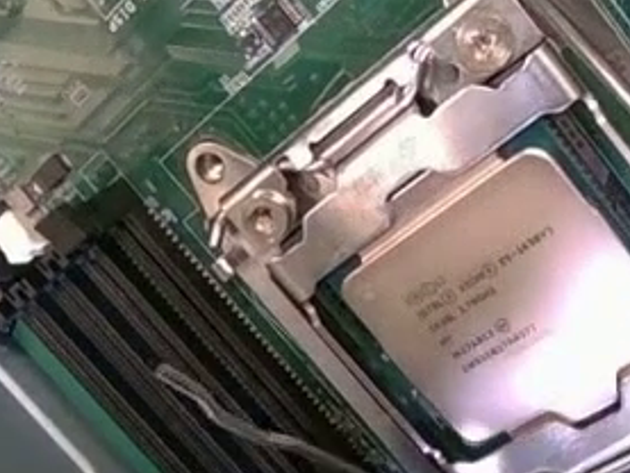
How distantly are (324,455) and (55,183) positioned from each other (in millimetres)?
74

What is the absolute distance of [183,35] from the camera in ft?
0.508

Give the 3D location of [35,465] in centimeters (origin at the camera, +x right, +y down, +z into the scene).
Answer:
(-5.7, 4.7, 18.0)

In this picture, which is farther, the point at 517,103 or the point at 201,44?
the point at 201,44

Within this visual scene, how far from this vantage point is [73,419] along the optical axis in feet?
0.625

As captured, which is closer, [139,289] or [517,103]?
[517,103]

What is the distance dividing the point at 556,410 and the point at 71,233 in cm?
8.8

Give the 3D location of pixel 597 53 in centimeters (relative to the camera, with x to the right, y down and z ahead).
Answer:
(3.8, -2.5, 12.2)

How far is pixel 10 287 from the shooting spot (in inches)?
6.56

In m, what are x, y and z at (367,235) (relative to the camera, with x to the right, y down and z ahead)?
(0.009, 0.000, 0.149)

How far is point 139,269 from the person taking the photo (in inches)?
6.80

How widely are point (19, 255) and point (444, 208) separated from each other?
0.075m

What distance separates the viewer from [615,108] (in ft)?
0.439

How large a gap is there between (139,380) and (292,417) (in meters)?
0.032

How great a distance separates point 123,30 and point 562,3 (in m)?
0.074

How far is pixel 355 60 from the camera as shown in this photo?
0.485 ft

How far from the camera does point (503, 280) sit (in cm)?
14.5

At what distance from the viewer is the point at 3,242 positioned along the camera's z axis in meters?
0.158

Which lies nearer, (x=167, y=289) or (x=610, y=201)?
(x=610, y=201)

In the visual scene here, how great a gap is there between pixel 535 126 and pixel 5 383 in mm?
119

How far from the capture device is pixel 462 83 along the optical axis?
0.139m
